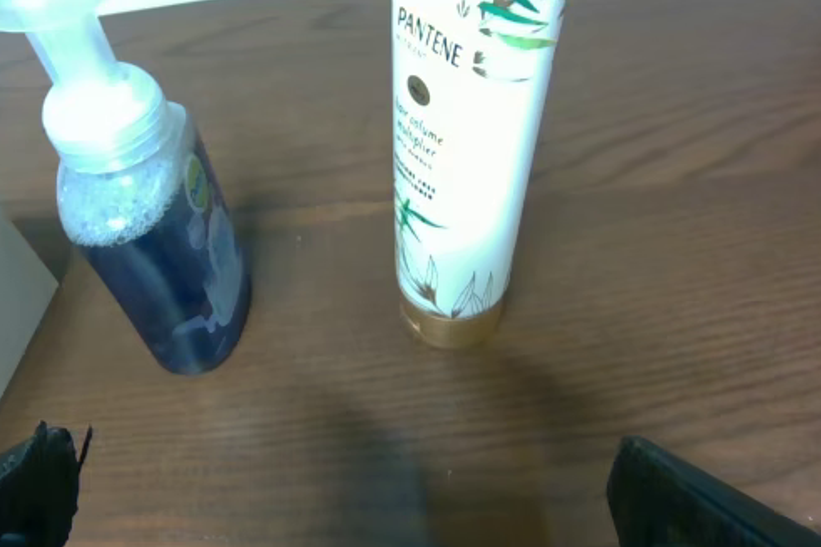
Which appears later when sweeping across the photo from right to left, the foam pump bottle at (139, 199) or the white Pantene tube?
Answer: the foam pump bottle
If you read the image row by row starting at the bottom edge, which of the white Pantene tube or the foam pump bottle at (139, 199) comes up first?
Answer: the foam pump bottle
Should a rope on the foam pump bottle at (139, 199) be pulled rightwards to centre it in the frame?
Answer: yes
After turning the picture upside down, would the white Pantene tube end up nearer the bottom edge than the foam pump bottle at (139, 199)?
Answer: yes
